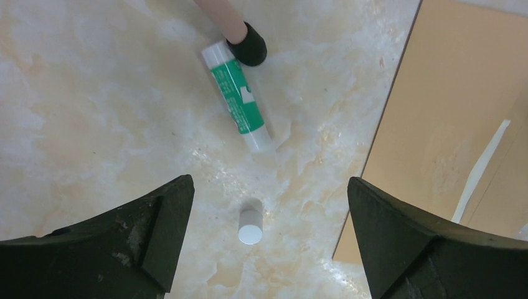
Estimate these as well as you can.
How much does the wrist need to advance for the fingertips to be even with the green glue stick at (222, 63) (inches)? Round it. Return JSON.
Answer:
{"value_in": 3}
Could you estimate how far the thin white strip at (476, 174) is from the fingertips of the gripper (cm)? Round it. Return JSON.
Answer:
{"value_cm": 18}
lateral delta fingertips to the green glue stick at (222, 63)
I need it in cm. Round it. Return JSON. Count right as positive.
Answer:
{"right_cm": -3}
